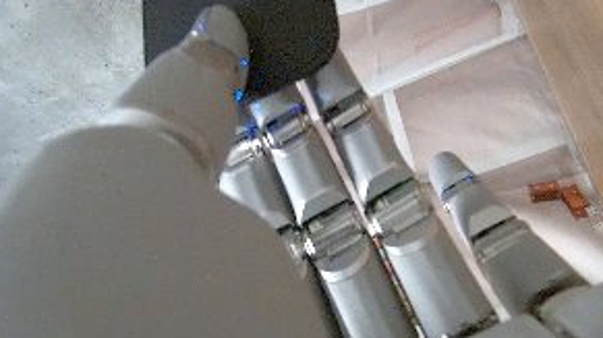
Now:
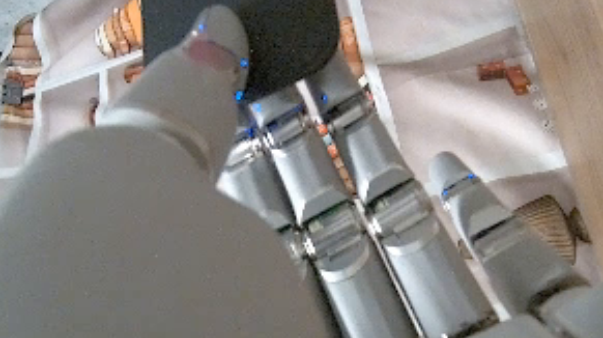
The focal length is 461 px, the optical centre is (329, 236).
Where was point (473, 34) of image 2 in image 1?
[521, 152]
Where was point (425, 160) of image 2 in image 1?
hidden
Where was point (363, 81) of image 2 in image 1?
hidden
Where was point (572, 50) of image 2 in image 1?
out of view
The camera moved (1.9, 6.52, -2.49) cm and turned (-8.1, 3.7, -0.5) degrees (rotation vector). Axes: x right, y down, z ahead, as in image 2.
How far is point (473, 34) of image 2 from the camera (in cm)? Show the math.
Match in image 1: (521, 152)
Lens distortion: small, but non-square pixels can throw off triangulation
Depth ~ 60.8 cm
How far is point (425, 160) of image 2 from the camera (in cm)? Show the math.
Match in image 1: hidden, so can't triangulate
Depth ~ 57.5 cm
